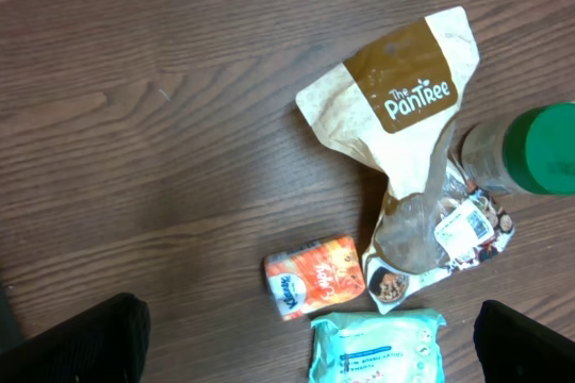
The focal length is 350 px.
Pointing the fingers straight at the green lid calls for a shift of 0.175 metres right and 0.001 metres up.
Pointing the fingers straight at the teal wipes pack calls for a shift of 0.057 metres right and 0.175 metres down.
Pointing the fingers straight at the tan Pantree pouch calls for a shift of 0.049 metres right and 0.021 metres up.
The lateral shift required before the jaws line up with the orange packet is 0.004 metres right.
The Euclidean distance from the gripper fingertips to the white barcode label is 0.241 metres.
